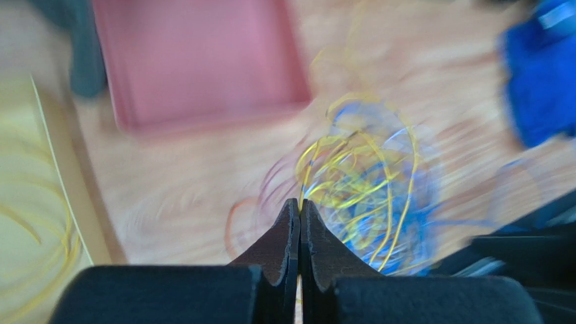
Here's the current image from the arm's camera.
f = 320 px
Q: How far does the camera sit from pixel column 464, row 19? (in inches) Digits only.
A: 19.8
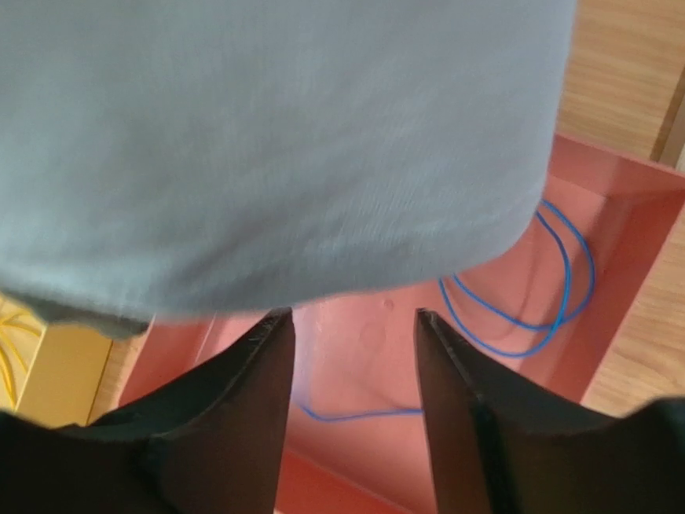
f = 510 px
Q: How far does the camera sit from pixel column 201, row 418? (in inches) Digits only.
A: 2.8
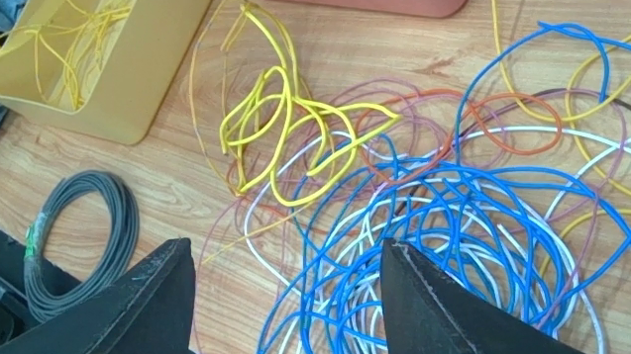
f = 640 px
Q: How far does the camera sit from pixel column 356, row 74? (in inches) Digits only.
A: 15.6
